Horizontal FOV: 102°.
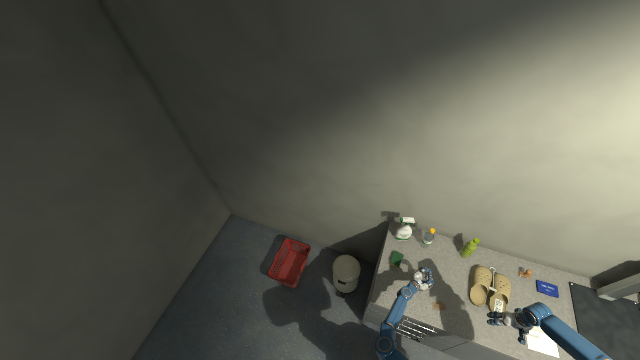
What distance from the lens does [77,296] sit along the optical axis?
5.619 feet

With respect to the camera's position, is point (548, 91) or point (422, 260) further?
point (422, 260)

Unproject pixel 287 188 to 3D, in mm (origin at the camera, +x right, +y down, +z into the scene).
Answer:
(-276, 72, 2202)

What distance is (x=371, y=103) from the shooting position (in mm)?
1276

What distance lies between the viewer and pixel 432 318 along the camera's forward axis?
155.0cm

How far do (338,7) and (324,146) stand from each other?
779mm

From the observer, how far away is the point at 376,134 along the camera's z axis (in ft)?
4.626

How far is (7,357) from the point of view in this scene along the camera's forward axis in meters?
1.443

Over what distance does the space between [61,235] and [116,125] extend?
2.382 feet

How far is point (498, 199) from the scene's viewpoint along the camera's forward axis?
56.52 inches

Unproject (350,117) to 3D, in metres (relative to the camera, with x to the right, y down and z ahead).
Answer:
(0.163, -0.334, 1.389)

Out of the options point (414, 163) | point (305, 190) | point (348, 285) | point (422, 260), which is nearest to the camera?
point (414, 163)

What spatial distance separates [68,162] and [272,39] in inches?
53.37

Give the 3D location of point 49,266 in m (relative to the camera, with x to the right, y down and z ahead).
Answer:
(-1.583, 0.506, 1.520)

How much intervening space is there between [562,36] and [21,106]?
224.4 cm

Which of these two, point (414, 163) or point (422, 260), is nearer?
point (414, 163)

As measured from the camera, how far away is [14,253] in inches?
53.41

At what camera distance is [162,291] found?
2425mm

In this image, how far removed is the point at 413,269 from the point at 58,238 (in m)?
2.187

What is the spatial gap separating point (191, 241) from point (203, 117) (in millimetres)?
1383

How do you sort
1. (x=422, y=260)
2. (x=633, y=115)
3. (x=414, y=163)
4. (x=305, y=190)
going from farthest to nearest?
(x=305, y=190), (x=422, y=260), (x=414, y=163), (x=633, y=115)

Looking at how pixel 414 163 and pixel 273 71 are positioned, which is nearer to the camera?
pixel 273 71

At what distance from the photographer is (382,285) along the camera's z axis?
1683mm
